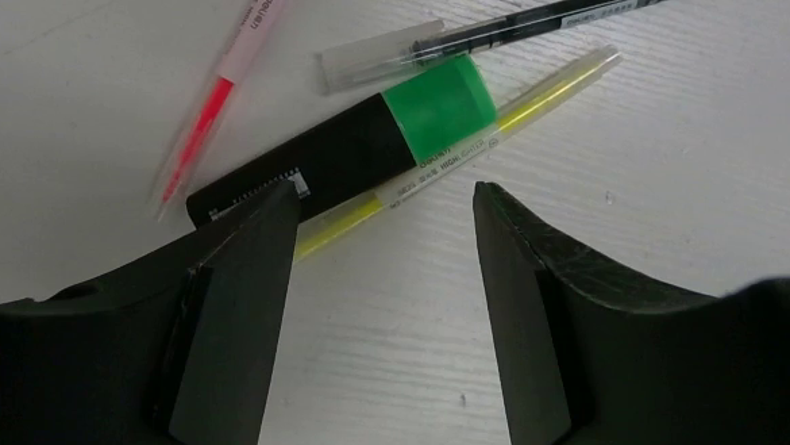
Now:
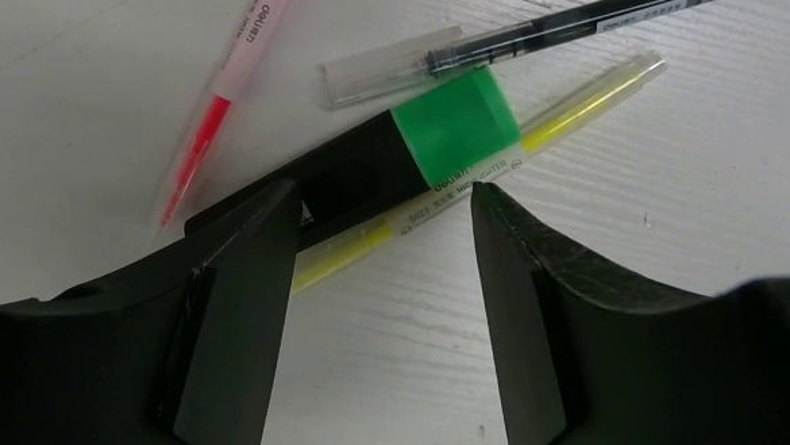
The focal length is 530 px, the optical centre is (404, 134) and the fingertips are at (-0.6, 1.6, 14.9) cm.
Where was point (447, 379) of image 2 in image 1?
[430, 351]
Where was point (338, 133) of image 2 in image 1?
[332, 114]
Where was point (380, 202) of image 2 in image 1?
[371, 177]
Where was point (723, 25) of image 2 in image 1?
[667, 24]
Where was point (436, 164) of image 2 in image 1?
[423, 142]
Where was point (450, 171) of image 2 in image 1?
[434, 149]
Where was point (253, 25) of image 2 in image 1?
[257, 13]
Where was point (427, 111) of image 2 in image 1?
[415, 95]
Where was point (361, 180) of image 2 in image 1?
[354, 158]
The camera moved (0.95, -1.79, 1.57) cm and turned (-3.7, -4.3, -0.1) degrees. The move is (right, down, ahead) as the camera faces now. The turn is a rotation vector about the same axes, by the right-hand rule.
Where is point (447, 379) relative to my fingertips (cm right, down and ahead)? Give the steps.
Match in image 1: (430, 351)
Lens distortion: small
Without the rotation = (430, 351) rotated by (3.7, 4.3, 0.1) degrees = (469, 313)
Disparity in y = 313 - 379 = -66 px
Pixels from centre = 313 - 134 = 179 px
Depth = (focal length × move down - pixels from centre × move ahead) / disparity = (530 × (-1.79) - 179 × 1.57) / (-66) = (-948.7 - 281.03) / (-66) = -1229.73 / (-66) = 18.6 cm
Right of the camera = (x - centre x) × depth / focal length = (447 - 404) × 18.6 / 530 = 1.5 cm
Down from the camera = (y - centre y) × depth / focal length = (379 - 134) × 18.6 / 530 = 8.6 cm
From the fingertips = (right, down, depth) - fingertips = (1.5, 8.6, 18.6) - (-0.6, 1.6, 14.9) = (2.1, 7.0, 3.7) cm
Between the fingers? no
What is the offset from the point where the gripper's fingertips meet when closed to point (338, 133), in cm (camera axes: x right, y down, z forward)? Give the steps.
Match in image 1: (332, 114)
Lens distortion: small
Without the rotation = (332, 114) rotated by (3.7, 4.3, 0.1) degrees = (372, 80)
Disparity in y = 80 - 133 = -53 px
Pixels from centre = 80 - 134 = -54 px
Depth = (focal length × move down - pixels from centre × move ahead) / disparity = (530 × (-1.79) - (-54) × 1.57) / (-53) = (-948.7 - (-84.78)) / (-53) = -863.92 / (-53) = 16.3 cm
Right of the camera = (x - centre x) × depth / focal length = (338 - 404) × 16.3 / 530 = -2.0 cm
Down from the camera = (y - centre y) × depth / focal length = (133 - 134) × 16.3 / 530 = 0.0 cm
From the fingertips = (right, down, depth) - fingertips = (-2.0, 0.0, 16.3) - (-0.6, 1.6, 14.9) = (-1.4, -1.6, 1.4) cm
Between the fingers? no
